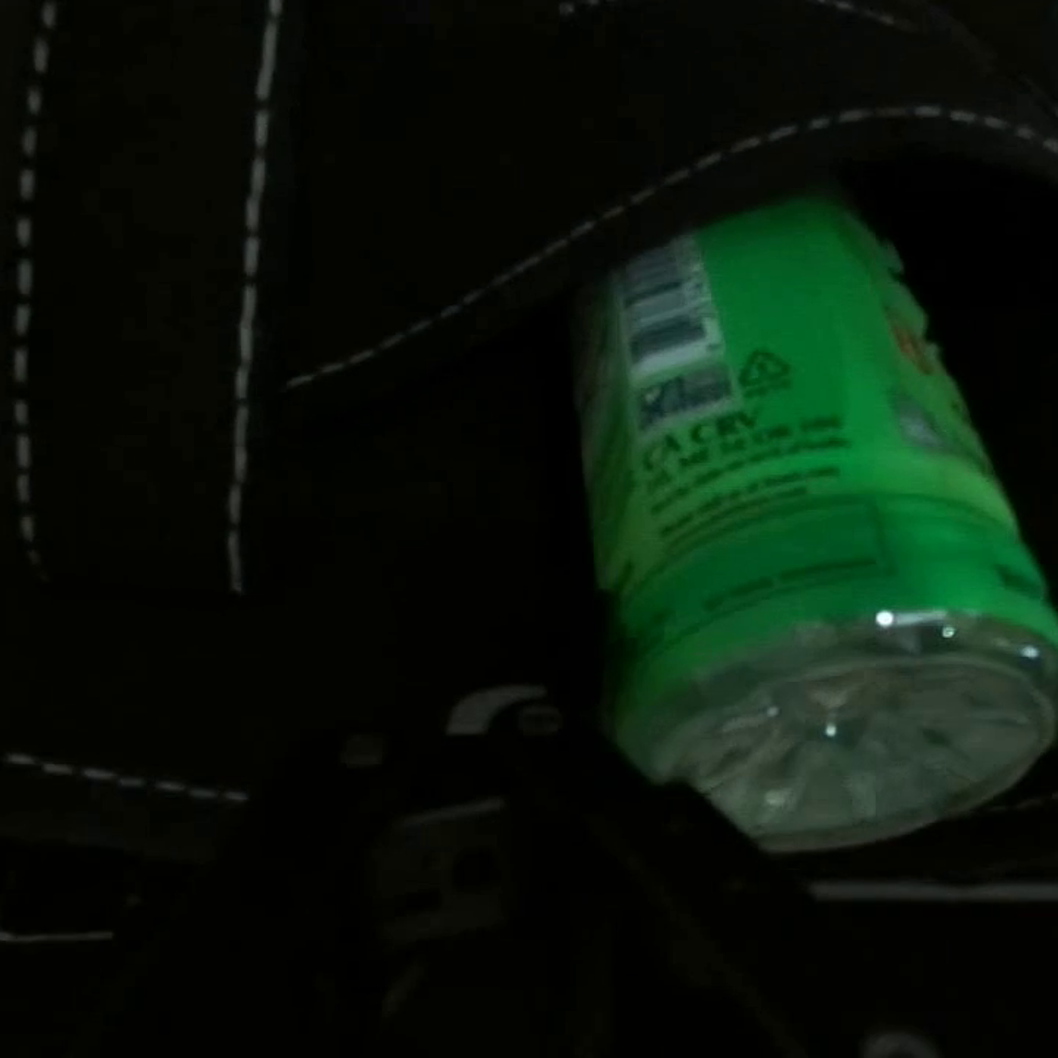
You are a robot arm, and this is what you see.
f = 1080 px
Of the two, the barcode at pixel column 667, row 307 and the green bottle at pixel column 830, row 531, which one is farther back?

the barcode

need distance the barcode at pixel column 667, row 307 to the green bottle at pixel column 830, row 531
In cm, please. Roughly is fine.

6 centimeters

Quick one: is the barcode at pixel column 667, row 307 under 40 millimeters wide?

yep

